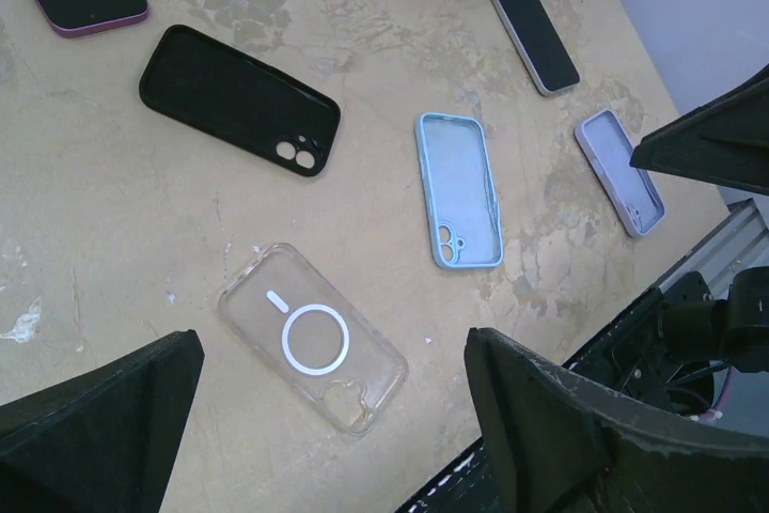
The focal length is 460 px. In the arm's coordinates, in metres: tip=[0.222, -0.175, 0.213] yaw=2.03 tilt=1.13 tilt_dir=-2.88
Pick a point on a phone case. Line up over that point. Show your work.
Phone case: at (210, 88)
Going straight down, the gripper lands at: (236, 362)
Error right in the image: about -0.035 m
Error up in the image: about 0.209 m
Image right, in the arm's axes = (cos(yaw), sin(yaw)) = (cos(2.03), sin(2.03)) = (-0.443, 0.896)
Image up, in the arm's axes = (-sin(yaw), cos(yaw)) = (-0.896, -0.443)
Move = error right * image right + error up * image up = -0.035 * (-0.443, 0.896) + 0.209 * (-0.896, -0.443) = (-0.172, -0.124) m
Target = tip + move = (0.222, -0.175) + (-0.172, -0.124) = (0.050, -0.299) m
Distance to move = sqrt((-0.172)^2 + (-0.124)^2) = 0.212 m
Lined up to begin with (within 0.02 m)? 0.212 >= 0.02, so no
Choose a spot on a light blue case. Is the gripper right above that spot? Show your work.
Light blue case: at (459, 191)
Going straight down, the gripper lands at: (236, 362)
Error right in the image: about 0.199 m
Error up in the image: about 0.164 m
Image right, in the arm's axes = (cos(yaw), sin(yaw)) = (cos(2.03), sin(2.03)) = (-0.443, 0.896)
Image up, in the arm's axes = (-sin(yaw), cos(yaw)) = (-0.896, -0.443)
Move = error right * image right + error up * image up = 0.199 * (-0.443, 0.896) + 0.164 * (-0.896, -0.443) = (-0.235, 0.106) m
Target = tip + move = (0.222, -0.175) + (-0.235, 0.106) = (-0.013, -0.069) m
Distance to move = sqrt((-0.235)^2 + 0.106^2) = 0.258 m
Lined up (within 0.02 m)? 0.258 >= 0.02, so no
